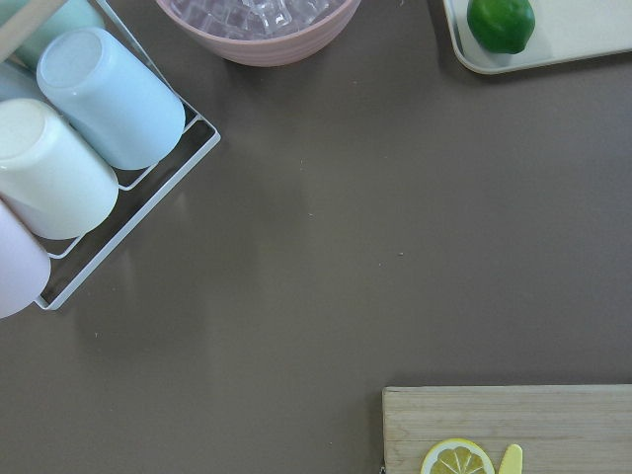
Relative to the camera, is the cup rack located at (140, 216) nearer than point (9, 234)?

no

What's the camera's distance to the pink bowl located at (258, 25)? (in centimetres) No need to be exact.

about 39 centimetres

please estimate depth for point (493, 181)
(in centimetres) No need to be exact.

about 42 centimetres

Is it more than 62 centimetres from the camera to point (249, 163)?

no

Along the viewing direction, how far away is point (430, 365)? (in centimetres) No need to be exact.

about 40 centimetres

